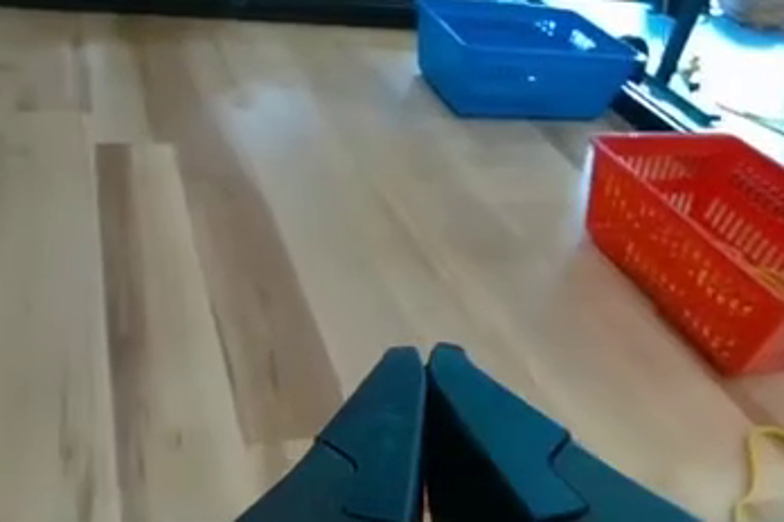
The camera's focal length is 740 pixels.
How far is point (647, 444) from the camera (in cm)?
30.2
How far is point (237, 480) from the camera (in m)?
0.254
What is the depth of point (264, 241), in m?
0.373
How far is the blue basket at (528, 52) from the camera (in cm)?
55.1
